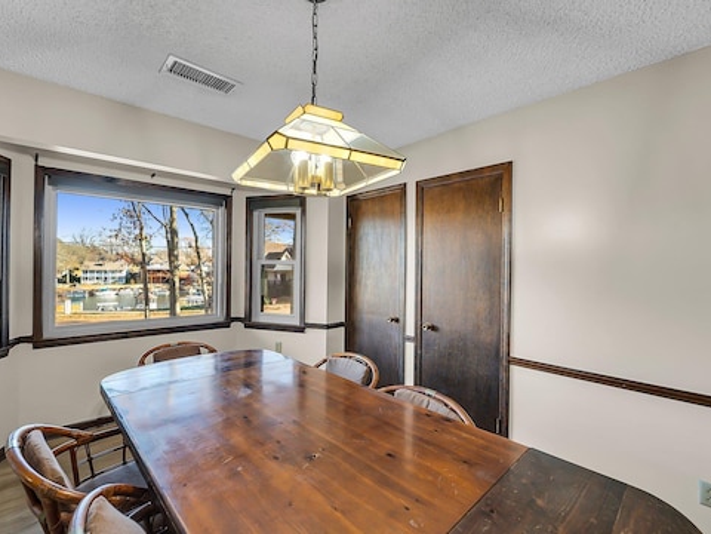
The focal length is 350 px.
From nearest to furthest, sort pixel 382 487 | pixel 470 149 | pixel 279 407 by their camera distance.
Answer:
pixel 382 487 → pixel 279 407 → pixel 470 149

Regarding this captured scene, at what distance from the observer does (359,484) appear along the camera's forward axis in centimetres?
107

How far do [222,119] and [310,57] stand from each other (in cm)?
120

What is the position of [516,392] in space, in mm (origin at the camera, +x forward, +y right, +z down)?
(2683, 1136, 906)

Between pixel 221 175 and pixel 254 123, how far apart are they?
0.57m

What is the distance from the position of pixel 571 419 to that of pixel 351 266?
2262 millimetres

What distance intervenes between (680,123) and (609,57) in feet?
1.71

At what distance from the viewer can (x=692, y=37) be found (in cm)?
196

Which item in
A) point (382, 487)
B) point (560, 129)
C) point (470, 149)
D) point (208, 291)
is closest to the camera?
point (382, 487)

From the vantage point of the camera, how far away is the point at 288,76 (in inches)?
84.8

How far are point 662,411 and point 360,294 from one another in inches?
93.8

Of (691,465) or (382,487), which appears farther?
(691,465)

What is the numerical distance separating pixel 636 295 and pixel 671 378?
462mm

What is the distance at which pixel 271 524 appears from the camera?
2.87ft

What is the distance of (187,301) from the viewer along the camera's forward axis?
348cm

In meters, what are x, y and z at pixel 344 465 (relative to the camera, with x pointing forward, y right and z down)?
(1.17, -0.05, 0.66)

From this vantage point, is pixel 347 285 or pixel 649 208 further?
pixel 347 285

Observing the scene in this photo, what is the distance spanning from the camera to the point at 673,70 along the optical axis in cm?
212

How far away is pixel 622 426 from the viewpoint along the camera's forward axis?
2233mm

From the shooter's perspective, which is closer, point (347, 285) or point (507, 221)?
point (507, 221)

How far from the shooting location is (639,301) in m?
2.20

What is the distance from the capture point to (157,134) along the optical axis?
2680mm

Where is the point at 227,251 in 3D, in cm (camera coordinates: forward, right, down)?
(366, -141, -17)
